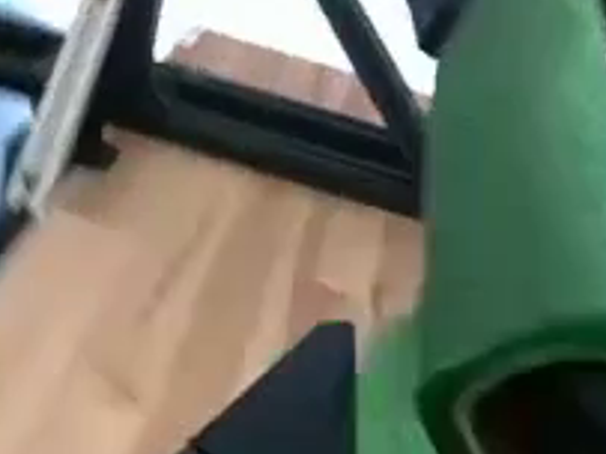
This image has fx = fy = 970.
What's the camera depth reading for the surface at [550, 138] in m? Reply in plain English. Somewhere near 0.111m.
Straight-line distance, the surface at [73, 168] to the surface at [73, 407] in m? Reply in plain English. Roughly 0.189m.
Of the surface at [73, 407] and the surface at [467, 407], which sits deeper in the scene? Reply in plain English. The surface at [73, 407], I'd say.
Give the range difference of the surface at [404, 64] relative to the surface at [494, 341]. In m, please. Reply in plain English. The surface at [404, 64] is farther by 0.515m.
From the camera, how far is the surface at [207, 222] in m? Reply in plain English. The camera is 0.563m from the surface at [207, 222].
